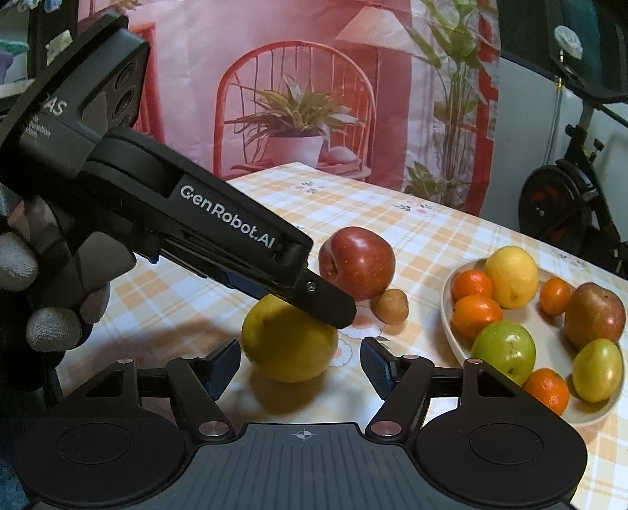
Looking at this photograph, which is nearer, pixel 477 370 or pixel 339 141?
pixel 477 370

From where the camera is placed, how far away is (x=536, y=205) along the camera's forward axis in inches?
39.58

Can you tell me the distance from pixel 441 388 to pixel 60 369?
0.874 feet

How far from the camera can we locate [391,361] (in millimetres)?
97

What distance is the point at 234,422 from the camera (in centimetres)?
15.5

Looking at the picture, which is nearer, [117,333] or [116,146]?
[116,146]

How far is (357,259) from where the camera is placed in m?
0.211

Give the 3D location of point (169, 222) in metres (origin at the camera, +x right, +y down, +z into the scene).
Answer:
(-0.041, -0.016, 0.084)

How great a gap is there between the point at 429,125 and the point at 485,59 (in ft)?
1.163

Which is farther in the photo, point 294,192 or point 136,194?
point 294,192

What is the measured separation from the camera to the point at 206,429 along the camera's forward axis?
0.056 m

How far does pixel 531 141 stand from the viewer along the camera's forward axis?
1035 mm

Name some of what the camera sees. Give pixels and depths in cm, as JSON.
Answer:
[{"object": "printed curtain", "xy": [314, 86], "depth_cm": 59.8}, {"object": "plate", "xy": [451, 336], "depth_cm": 17.1}]

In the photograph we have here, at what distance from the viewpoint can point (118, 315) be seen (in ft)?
0.760

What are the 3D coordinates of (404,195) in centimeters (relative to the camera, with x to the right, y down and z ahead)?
(18.0, -13.7, 47.6)

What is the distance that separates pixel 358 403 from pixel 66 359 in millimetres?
236

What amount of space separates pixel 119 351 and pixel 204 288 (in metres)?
0.101

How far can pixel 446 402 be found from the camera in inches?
5.64
